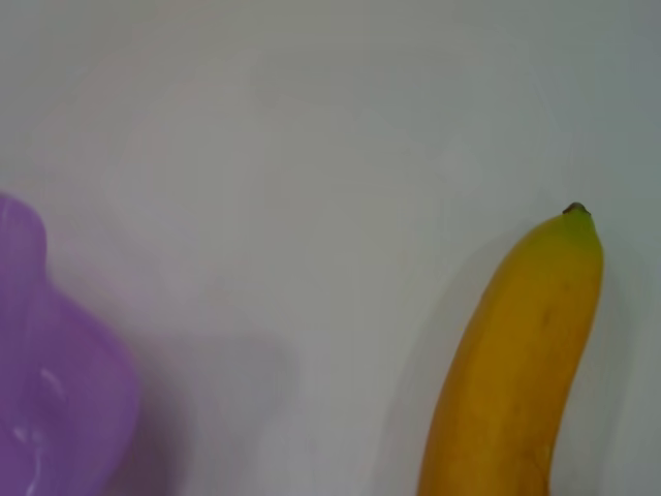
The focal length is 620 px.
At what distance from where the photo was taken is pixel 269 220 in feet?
0.836

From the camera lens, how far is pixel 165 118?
11.10 inches

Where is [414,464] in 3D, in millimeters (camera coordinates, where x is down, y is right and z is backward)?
(71, 25, -208)

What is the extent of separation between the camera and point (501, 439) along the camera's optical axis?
177mm

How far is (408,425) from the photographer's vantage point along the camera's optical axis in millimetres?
214

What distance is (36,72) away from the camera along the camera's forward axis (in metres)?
0.298

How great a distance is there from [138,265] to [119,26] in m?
0.134

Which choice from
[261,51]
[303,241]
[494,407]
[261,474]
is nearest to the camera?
[494,407]

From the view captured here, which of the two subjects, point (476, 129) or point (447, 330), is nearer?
point (447, 330)

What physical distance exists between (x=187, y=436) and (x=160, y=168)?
11.5cm

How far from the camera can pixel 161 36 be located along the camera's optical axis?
0.306 metres

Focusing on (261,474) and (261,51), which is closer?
(261,474)

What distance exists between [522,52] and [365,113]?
0.261 feet

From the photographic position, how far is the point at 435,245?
0.806 ft

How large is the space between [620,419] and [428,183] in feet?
0.369

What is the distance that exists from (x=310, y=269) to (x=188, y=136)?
0.282ft

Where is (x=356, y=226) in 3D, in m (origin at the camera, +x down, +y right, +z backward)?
(-0.009, 0.008, -0.251)

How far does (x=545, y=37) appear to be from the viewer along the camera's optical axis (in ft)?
0.962

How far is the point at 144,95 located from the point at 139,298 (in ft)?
0.334

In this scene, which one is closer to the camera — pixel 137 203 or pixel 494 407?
pixel 494 407

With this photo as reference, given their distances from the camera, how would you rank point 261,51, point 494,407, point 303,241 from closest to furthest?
point 494,407
point 303,241
point 261,51

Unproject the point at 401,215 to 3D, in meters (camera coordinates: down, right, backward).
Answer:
(-0.014, 0.026, -0.253)

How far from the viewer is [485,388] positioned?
0.604ft
